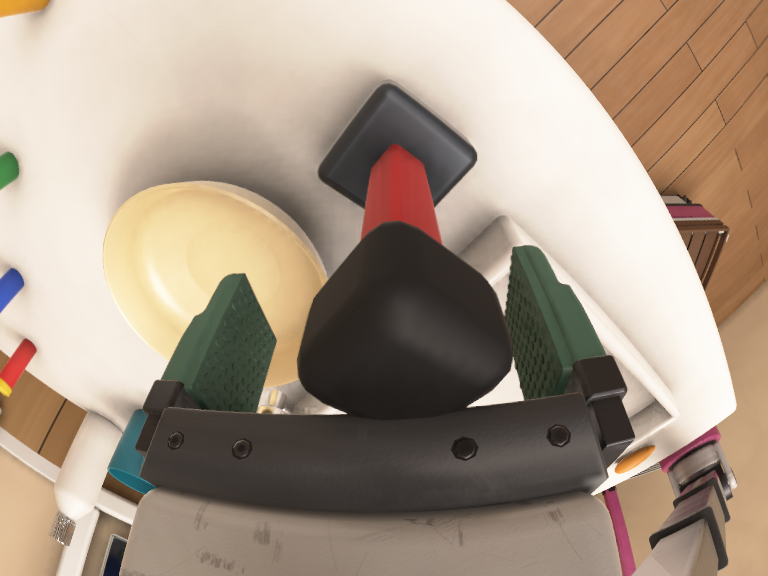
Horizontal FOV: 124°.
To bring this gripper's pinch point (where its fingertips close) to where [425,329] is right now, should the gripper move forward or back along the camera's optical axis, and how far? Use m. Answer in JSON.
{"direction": "back", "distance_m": 0.080}

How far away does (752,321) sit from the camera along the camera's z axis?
125.8 cm

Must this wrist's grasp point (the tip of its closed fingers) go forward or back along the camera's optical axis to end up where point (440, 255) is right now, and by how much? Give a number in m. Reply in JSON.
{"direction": "back", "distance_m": 0.068}

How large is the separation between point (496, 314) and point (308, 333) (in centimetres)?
3.5

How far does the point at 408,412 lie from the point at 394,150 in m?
0.104

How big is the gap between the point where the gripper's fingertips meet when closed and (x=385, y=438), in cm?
7.4

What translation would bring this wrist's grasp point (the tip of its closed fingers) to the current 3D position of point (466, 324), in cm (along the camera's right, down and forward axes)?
(1.4, 0.2, -7.7)

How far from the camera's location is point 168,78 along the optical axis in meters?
0.143

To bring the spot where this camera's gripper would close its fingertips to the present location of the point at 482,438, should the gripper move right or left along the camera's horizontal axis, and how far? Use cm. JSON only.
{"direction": "right", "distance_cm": 1.9}

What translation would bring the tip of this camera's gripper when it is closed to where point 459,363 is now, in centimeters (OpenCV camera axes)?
(1.3, 0.8, -7.7)

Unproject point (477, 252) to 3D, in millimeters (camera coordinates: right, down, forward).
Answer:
(53, -20, 195)

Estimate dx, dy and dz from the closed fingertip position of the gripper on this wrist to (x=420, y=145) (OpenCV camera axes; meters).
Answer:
(0.017, -0.065, 0.012)

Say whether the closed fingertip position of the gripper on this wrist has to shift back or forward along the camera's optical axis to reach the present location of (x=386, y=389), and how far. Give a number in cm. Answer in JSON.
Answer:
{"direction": "back", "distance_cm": 7.3}

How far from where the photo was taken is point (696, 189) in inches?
38.89

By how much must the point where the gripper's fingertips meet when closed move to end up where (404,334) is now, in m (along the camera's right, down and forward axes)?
(0.004, 0.003, -0.081)

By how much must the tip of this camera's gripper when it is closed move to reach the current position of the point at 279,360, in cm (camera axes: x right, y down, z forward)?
(-7.0, 4.5, 10.1)

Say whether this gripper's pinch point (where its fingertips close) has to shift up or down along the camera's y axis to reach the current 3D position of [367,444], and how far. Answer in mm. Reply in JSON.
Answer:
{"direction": "down", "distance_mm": 25}

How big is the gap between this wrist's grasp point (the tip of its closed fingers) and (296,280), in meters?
0.097

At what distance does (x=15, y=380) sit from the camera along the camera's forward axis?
0.258m

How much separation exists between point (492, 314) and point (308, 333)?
0.110 ft
